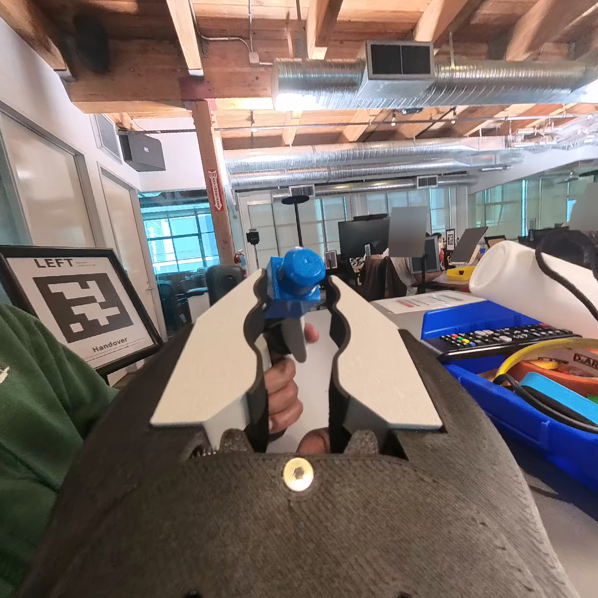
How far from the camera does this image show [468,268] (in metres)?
2.418

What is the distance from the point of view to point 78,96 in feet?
8.422

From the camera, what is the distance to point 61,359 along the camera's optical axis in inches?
11.07

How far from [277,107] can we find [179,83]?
110.9cm

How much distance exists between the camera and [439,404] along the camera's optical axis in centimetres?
6.9

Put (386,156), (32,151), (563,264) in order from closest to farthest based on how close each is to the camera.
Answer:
1. (563,264)
2. (32,151)
3. (386,156)

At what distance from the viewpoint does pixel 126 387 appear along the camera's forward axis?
71 mm

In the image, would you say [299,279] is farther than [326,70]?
No

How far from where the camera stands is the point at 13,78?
6.312 feet

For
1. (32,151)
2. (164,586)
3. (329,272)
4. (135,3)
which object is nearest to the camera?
(164,586)

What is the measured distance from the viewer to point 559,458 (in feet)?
0.613

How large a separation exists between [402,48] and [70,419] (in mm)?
3393

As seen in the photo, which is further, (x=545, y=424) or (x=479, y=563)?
(x=545, y=424)

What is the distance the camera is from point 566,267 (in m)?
0.265

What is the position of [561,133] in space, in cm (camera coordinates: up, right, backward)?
(310.2, 491.7, -475.8)

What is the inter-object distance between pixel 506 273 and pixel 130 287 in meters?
0.804

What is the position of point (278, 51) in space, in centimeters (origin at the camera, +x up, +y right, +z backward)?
(273.0, -22.7, -281.4)

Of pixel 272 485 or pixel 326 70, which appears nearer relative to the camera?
pixel 272 485

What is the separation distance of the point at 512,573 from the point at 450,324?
1.052 ft

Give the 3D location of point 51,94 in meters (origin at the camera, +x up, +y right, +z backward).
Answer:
(1.855, -2.242, -2.314)

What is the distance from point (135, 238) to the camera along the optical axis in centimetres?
375.1

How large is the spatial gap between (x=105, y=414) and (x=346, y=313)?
8.1cm

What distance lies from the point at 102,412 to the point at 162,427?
0.320 meters
